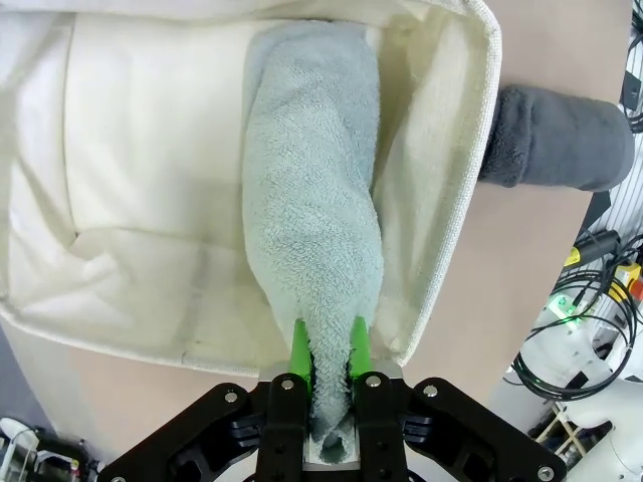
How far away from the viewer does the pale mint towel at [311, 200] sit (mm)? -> Its depth is about 161 mm.
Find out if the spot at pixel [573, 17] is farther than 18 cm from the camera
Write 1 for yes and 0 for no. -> 1
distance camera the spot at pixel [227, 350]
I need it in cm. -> Maybe 21.2 cm.
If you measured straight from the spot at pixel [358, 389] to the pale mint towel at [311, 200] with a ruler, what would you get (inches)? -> It's about 3.4 in.
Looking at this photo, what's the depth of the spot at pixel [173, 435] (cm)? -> Approximately 8.5 cm.
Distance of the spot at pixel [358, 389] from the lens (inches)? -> Roughly 4.1 in from the viewpoint.
